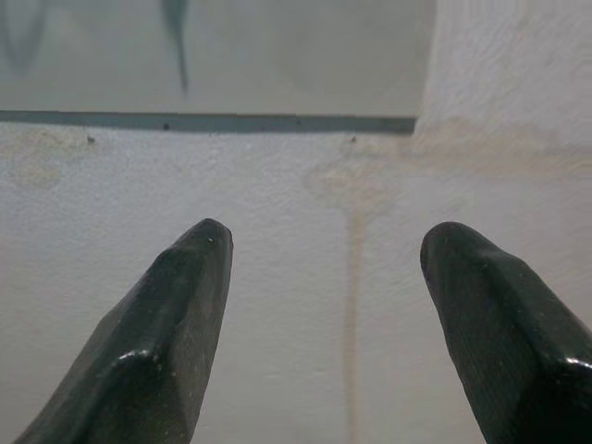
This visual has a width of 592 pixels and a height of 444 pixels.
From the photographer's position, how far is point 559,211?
0.744ft

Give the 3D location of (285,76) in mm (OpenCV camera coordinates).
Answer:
(-6, -77, 202)

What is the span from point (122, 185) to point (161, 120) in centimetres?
5.8

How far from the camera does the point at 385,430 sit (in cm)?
33.9

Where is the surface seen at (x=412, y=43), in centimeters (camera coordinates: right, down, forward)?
(5.9, -8.9, 19.0)

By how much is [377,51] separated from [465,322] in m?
0.157

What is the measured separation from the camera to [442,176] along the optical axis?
0.224 m

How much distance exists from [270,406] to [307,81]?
0.285m

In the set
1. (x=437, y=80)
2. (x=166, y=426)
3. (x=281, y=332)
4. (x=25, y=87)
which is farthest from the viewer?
(x=281, y=332)

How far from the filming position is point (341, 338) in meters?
0.292

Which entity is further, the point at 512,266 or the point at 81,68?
the point at 81,68

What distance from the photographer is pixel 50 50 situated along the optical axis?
0.695 feet

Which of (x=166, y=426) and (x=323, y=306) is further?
(x=323, y=306)

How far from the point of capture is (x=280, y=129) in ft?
0.717

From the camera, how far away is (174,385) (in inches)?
2.43

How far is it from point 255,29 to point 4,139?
186 millimetres

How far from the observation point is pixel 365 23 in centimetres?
18.7

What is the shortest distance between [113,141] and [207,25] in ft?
0.315

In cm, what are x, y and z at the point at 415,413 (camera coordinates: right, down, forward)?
(10.4, 16.9, 32.3)

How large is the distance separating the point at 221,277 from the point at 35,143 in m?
0.228

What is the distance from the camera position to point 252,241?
259 millimetres

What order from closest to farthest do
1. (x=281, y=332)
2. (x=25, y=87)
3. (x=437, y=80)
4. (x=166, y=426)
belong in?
(x=166, y=426)
(x=437, y=80)
(x=25, y=87)
(x=281, y=332)
